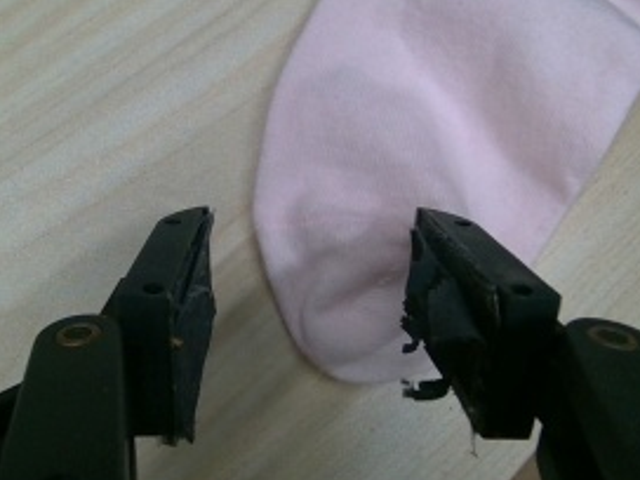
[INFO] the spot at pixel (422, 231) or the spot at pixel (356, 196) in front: spot at pixel (422, 231)
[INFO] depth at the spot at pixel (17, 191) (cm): 11.5
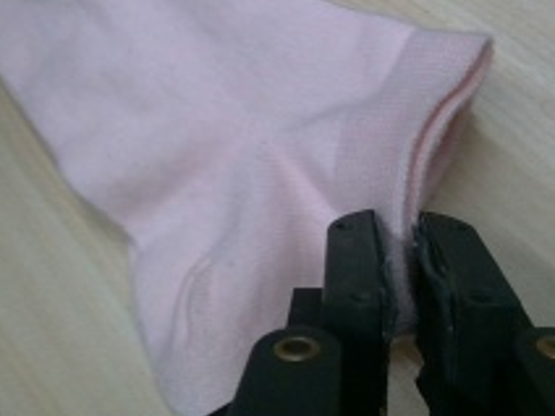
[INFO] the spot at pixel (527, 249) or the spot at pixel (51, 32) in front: spot at pixel (527, 249)
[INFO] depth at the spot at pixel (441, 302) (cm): 7.6
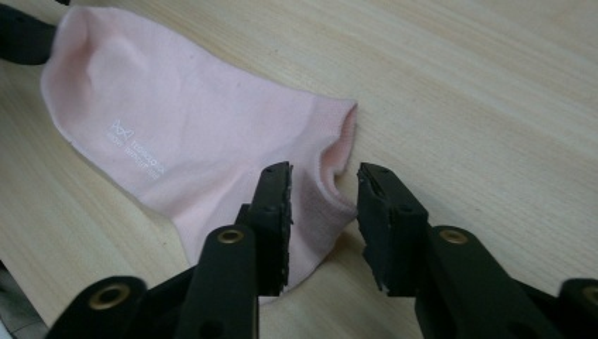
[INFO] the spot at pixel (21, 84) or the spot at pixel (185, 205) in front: spot at pixel (185, 205)
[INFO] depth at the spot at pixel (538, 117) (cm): 12.2
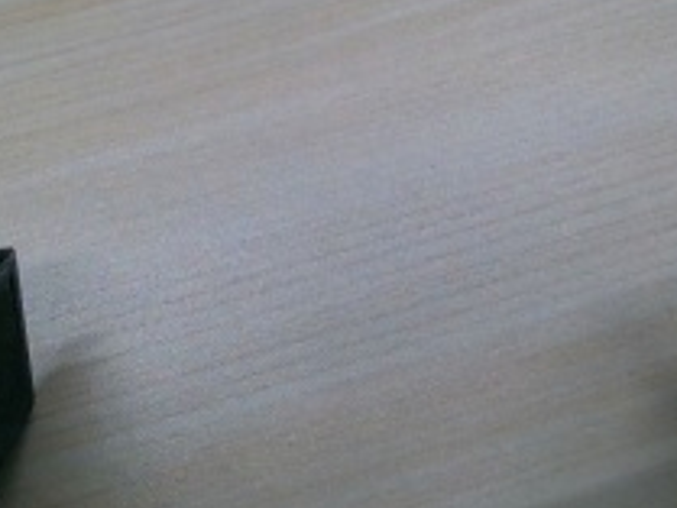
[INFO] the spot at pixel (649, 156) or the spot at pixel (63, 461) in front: spot at pixel (63, 461)
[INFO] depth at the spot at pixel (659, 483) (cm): 10.7
